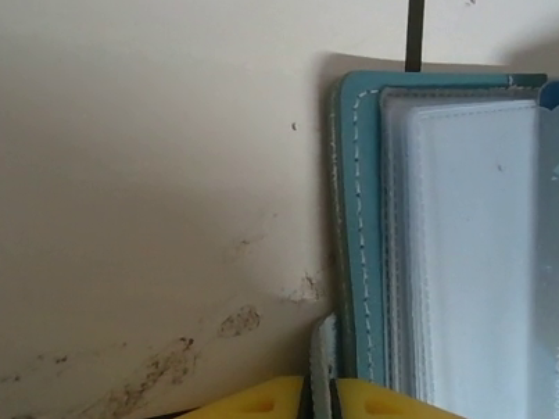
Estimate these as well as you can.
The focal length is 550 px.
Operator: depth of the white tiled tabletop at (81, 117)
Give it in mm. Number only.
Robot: 73
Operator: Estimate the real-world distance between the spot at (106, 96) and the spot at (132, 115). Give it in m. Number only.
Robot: 0.004
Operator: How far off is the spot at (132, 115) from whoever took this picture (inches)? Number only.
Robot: 3.0
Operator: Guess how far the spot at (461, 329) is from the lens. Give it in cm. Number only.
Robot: 9.5
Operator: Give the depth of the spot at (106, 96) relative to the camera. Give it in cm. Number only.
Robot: 7.5
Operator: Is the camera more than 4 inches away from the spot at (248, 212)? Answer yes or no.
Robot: no
